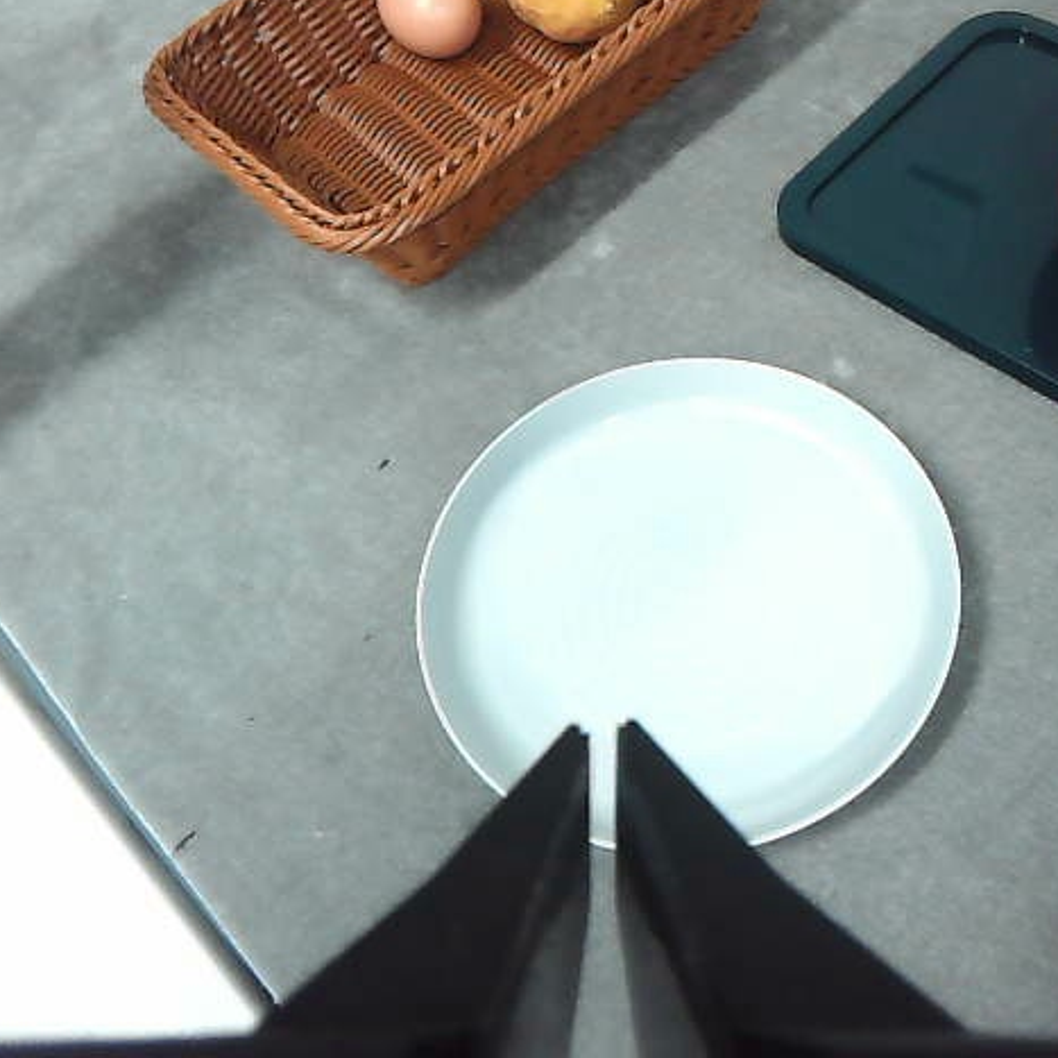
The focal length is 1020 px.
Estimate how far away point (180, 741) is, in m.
0.38
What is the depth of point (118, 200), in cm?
53.8
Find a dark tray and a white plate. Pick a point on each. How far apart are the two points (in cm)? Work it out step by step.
Dark tray: at (929, 207), depth ≈ 42.6 cm
White plate: at (698, 549), depth ≈ 37.0 cm
Offset across the image ≈ 17.3 cm
Depth offset = 42.6 - 37.0 = 5.6 cm
Total distance = sqrt(offset across the image^2 + depth offset^2) = sqrt(17.3^2 + 5.6^2) = 18.2 cm
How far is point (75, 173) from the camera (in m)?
0.56
